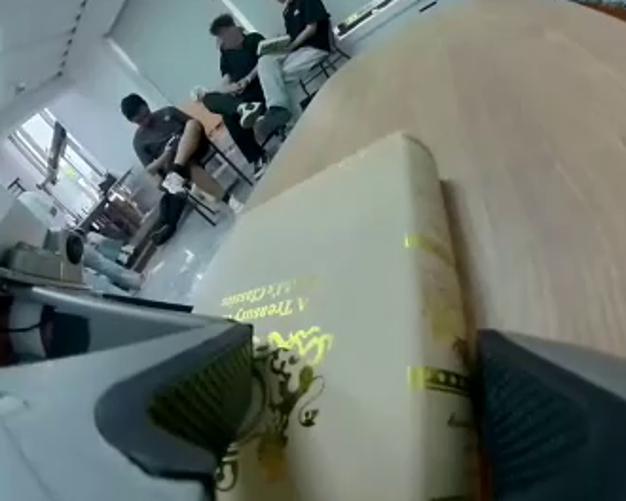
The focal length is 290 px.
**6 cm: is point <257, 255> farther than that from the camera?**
Yes.

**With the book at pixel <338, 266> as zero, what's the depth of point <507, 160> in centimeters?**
2.5 cm.

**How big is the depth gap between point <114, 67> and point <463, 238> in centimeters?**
292.3 cm.

